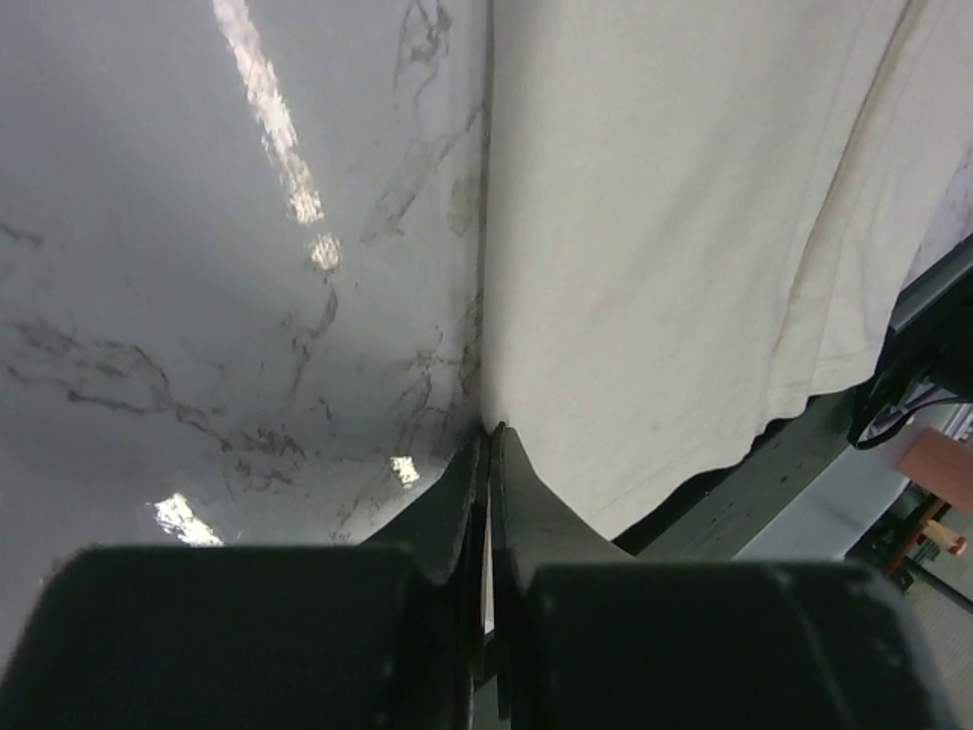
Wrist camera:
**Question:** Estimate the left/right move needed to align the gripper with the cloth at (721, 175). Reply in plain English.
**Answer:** It's 2.4 in to the right.

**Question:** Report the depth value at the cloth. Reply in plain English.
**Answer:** That's 6.1 in.

